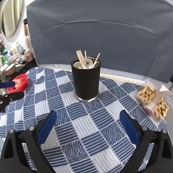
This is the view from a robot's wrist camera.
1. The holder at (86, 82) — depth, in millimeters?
That's 284 millimeters.
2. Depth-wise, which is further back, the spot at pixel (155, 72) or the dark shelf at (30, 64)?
The farther one is the dark shelf at (30, 64).
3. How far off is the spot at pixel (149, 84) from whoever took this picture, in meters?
0.360 meters, roughly.
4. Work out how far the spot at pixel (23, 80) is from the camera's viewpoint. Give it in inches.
Maybe 15.8 inches.
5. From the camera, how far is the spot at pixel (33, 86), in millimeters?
Maybe 430 millimeters.
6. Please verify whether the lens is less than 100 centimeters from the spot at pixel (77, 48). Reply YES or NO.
YES
